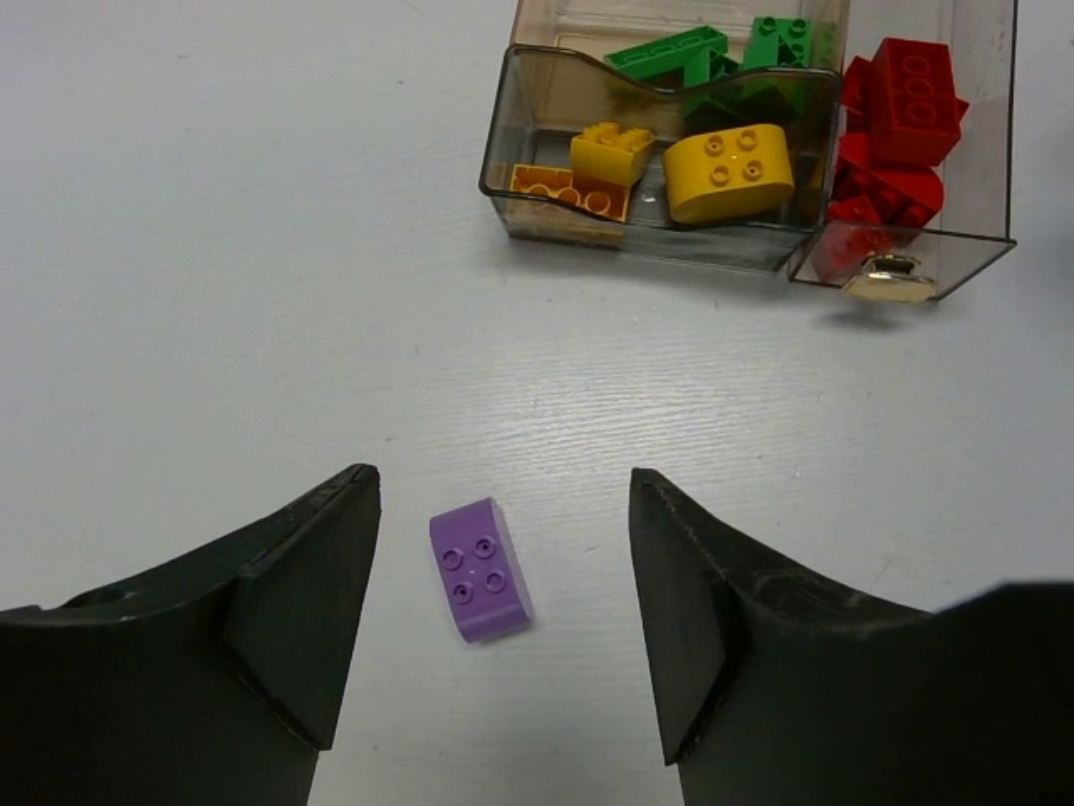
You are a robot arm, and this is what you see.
(1) If this shot were displayed mirrored, like a selfie preview, is the purple brick at (472,541) on the right or left of the green brick at (650,59)?
1. right
2. left
Solution: 1.
(2) If you stood facing the lens, would the green brick at (650,59) be on your right compared to the purple brick at (472,541)?
1. no
2. yes
Solution: 1.
